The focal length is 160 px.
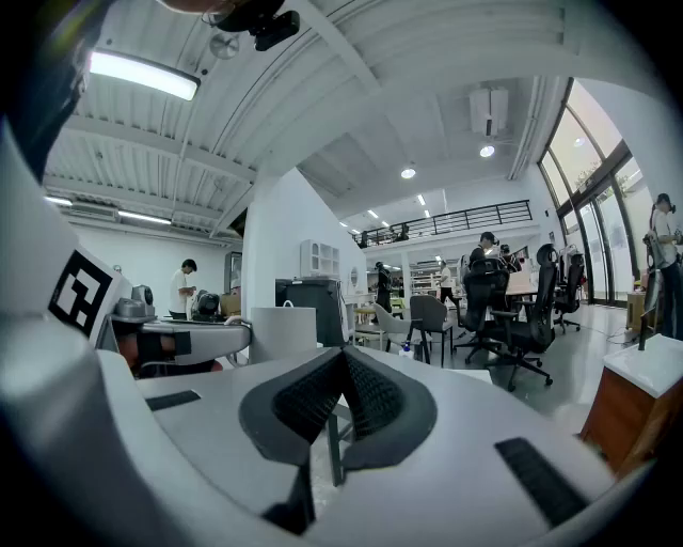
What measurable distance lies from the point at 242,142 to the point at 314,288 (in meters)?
1.943

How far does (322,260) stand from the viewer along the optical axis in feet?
11.102

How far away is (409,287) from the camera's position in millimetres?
5897

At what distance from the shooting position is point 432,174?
527.5 centimetres

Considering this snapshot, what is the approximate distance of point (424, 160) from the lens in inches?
195.54

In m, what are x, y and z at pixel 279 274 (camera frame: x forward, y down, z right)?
(2.665, 0.074, -1.096)

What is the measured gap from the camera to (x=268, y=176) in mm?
1759

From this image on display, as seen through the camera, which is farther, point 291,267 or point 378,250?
point 378,250

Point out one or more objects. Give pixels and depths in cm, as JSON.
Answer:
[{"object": "cup", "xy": [283, 331], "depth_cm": 15.5}]

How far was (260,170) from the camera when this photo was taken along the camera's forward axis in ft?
5.882

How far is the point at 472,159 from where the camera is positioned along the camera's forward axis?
427.3 cm

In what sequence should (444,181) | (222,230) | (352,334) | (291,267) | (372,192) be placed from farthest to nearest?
(372,192) → (444,181) → (222,230) → (291,267) → (352,334)

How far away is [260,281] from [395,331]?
1398 millimetres

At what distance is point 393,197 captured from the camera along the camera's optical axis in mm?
6440

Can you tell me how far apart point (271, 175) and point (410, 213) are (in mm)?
7173

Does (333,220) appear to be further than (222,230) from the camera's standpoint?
Yes

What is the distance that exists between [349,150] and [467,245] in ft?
17.943

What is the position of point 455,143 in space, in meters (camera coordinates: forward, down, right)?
(3.884, -4.173, 3.715)
